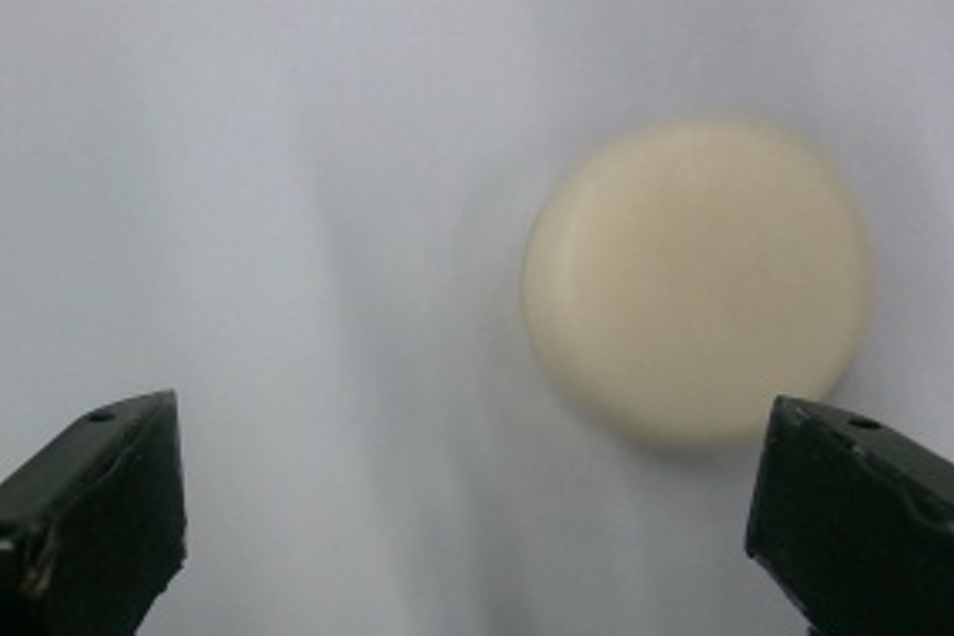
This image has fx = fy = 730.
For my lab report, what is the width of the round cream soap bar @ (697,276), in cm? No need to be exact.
approx. 6 cm
